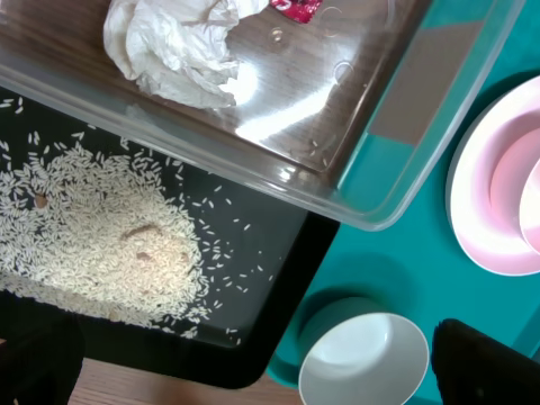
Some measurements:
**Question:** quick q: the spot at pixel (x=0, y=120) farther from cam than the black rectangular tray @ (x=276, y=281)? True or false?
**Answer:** False

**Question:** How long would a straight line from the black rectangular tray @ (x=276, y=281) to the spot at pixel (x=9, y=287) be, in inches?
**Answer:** Approx. 8 in

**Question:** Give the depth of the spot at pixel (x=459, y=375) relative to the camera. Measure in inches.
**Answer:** Approx. 3 in

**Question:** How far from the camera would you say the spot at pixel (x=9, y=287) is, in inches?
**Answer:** Approx. 11 in

